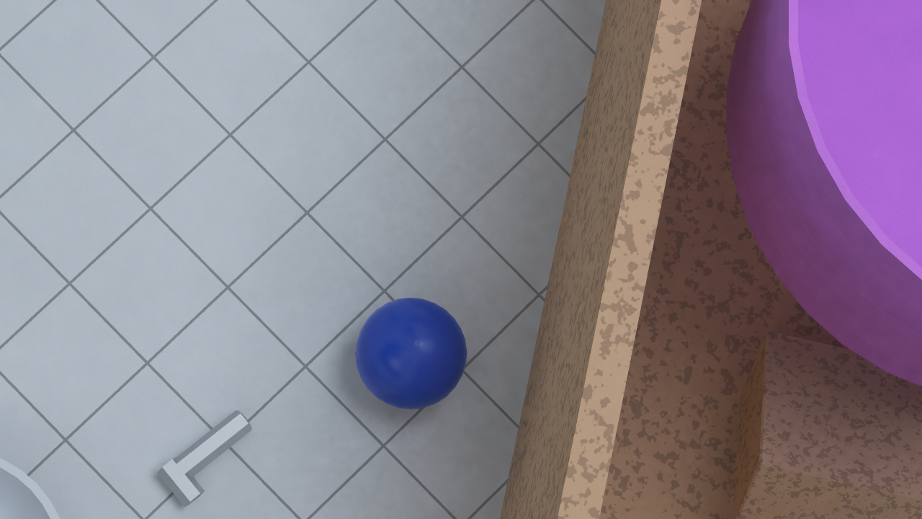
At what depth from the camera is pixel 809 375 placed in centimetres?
114.7

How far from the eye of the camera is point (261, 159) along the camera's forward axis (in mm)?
1183

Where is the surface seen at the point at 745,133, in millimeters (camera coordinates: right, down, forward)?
(95, -42, 1076)

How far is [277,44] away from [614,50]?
13.2cm

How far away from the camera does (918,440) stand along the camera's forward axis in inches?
44.70

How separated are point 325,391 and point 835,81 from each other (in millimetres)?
215

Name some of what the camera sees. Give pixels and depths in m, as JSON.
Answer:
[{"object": "ball", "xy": [410, 353], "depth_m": 1.135}]

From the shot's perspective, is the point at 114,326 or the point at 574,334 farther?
the point at 114,326

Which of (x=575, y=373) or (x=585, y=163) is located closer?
(x=575, y=373)

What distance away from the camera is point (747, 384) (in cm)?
117.3

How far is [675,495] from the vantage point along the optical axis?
3.847 ft

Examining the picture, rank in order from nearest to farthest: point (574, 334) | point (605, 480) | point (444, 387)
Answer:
point (605, 480) < point (574, 334) < point (444, 387)

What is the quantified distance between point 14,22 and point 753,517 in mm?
323

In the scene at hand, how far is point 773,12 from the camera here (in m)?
1.025

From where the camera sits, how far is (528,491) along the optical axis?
1.094 metres

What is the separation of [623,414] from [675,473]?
0.029m

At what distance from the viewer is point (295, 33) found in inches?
47.04

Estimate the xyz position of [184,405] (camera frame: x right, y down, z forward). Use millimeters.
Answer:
(-99, 52, 1161)
